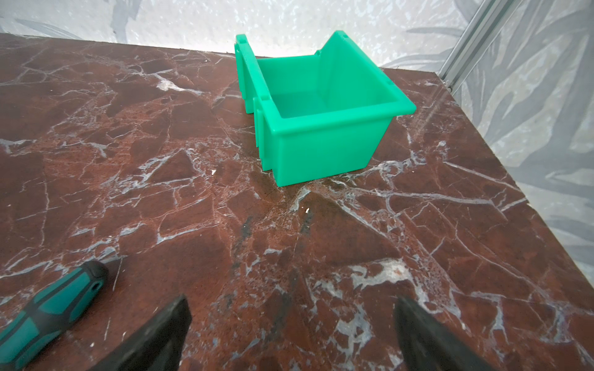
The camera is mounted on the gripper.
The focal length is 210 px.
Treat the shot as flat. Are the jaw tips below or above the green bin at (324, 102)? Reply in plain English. In the shot, the jaw tips are below the green bin at (324, 102).
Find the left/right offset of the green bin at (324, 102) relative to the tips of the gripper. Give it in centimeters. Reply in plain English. The lateral move that lines the hand up with the green bin at (324, 102) is 5.3 centimeters to the right.
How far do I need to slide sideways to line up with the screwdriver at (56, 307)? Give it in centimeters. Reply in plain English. The left/right displacement of the screwdriver at (56, 307) relative to the tool tip is 13.6 centimeters to the left.
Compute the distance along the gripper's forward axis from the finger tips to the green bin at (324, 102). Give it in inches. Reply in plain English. The fingertips would come level with the green bin at (324, 102) after a forward move of 9.9 inches.
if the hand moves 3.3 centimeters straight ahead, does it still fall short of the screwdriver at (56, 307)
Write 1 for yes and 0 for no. 0
